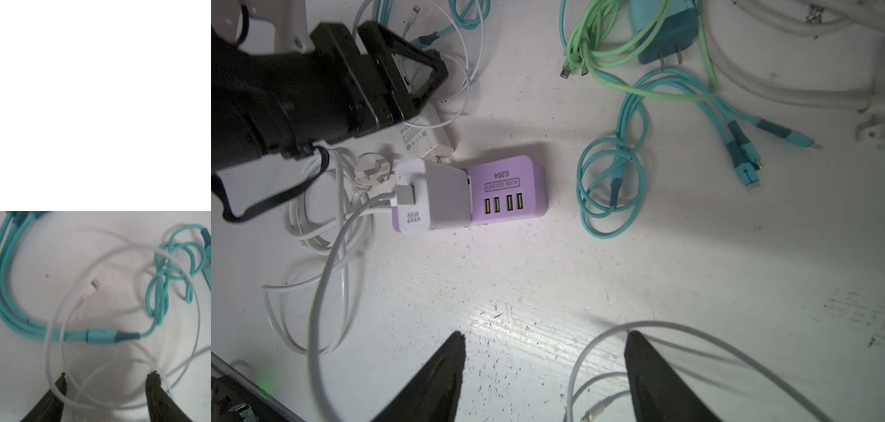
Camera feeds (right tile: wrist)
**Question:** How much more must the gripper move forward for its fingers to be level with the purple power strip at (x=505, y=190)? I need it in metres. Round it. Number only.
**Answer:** 0.13

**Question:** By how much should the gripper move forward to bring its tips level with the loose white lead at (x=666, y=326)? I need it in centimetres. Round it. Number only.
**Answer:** 7

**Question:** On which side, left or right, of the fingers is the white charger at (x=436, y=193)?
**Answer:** left

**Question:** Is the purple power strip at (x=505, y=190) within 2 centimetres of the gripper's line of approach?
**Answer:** no

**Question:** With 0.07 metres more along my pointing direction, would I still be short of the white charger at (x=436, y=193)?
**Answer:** yes

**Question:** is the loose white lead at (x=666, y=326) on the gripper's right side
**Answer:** yes

